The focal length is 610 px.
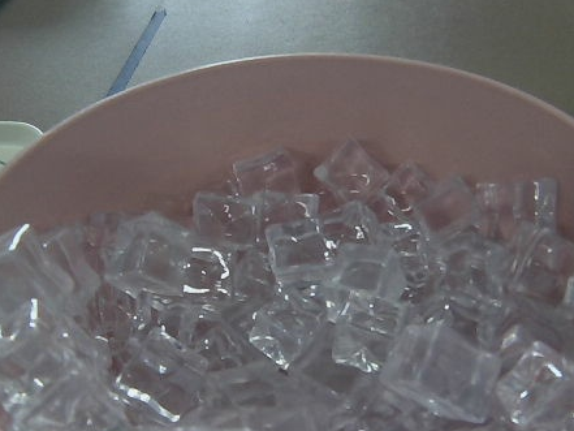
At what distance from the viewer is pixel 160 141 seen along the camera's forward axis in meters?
0.248

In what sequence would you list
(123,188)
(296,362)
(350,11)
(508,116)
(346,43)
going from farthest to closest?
(350,11) → (346,43) → (123,188) → (508,116) → (296,362)

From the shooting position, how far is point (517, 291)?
201 mm

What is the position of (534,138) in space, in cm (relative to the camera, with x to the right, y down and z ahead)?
(8.7, -2.7, 21.3)

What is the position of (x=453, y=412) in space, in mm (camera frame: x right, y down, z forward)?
(47, 55, 166)

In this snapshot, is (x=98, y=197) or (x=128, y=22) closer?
(x=98, y=197)

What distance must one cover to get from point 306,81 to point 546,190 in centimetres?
10.2

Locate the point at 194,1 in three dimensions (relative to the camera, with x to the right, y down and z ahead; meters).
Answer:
(-0.078, -0.180, 0.522)

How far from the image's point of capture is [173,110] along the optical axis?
0.806ft

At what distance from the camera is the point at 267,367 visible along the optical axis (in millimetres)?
198

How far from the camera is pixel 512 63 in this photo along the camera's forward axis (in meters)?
0.412

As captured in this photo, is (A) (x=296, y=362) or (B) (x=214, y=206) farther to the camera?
(B) (x=214, y=206)

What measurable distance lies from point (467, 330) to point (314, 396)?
5.4 cm

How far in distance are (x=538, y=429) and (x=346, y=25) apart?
14.71 inches

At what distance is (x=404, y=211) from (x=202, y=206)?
8.2cm

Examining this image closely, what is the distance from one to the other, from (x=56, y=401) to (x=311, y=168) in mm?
142

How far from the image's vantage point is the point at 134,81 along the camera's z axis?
1.419 feet

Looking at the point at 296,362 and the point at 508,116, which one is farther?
the point at 508,116

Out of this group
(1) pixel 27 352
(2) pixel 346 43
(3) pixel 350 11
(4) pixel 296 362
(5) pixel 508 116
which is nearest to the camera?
(1) pixel 27 352

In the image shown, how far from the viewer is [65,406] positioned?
165 millimetres

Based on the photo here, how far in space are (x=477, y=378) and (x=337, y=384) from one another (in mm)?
43

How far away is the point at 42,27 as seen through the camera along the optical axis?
1.665ft

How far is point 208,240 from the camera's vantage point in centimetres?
23.7
